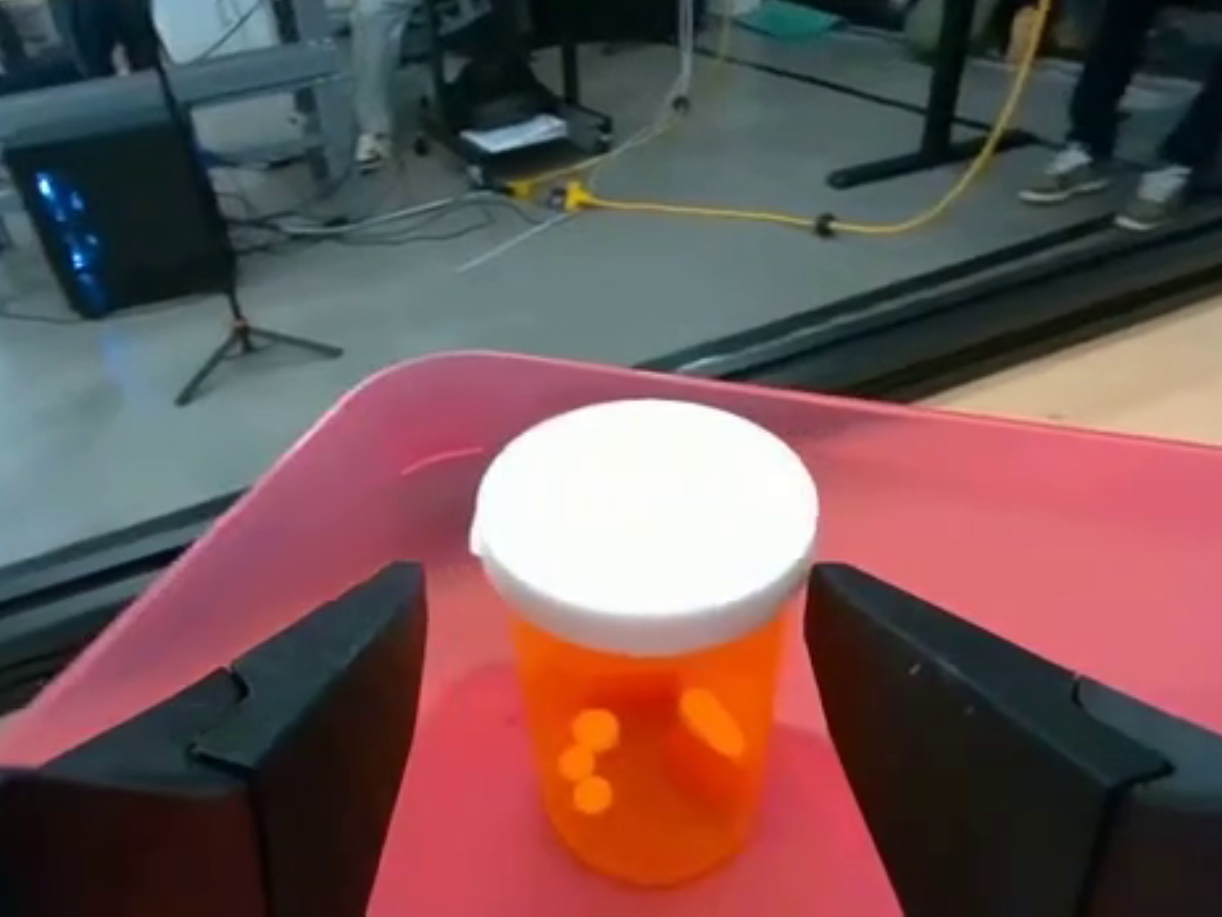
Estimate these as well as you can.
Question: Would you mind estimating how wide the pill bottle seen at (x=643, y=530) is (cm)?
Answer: 3.5 centimeters

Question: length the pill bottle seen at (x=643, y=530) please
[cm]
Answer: 7.2 centimeters

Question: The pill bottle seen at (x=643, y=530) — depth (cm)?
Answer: 10.4 centimeters

